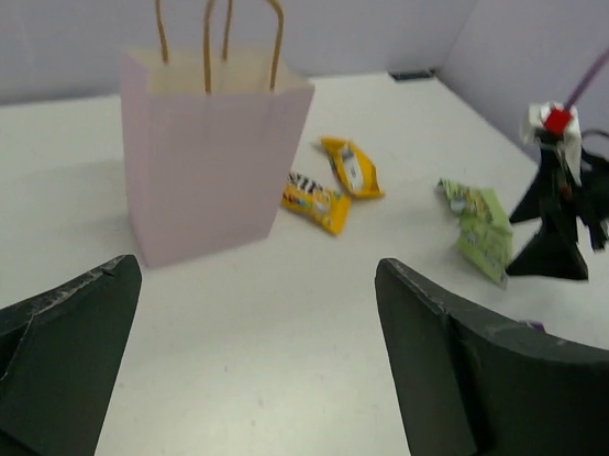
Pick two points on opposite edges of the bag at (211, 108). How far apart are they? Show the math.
Actual size: about 16.3 cm
Endpoints: (122, 108), (308, 108)
Apparent size = 308 - 122 = 186 px
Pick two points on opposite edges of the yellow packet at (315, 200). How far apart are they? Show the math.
Actual size: about 4.4 cm
Endpoints: (308, 216), (322, 186)
Apparent size = sqrt((322 - 308)^2 + (216 - 186)^2) = 33 px
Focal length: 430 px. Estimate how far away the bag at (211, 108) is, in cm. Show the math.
Depth = focal length * actual size / apparent size = 430 * 16.3 / 186 = 37.7 cm
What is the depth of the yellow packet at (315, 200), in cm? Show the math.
Depth = focal length * actual size / apparent size = 430 * 4.4 / 33 = 57.3 cm
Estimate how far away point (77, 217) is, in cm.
49.3
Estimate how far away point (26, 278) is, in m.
0.43
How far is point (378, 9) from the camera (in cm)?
76.6
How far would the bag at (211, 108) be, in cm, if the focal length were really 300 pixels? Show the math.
Depth = focal length * actual size / apparent size = 300 * 16.3 / 186 = 26.3 cm
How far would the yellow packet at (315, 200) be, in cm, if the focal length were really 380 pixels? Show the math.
Depth = focal length * actual size / apparent size = 380 * 4.4 / 33 = 50.7 cm
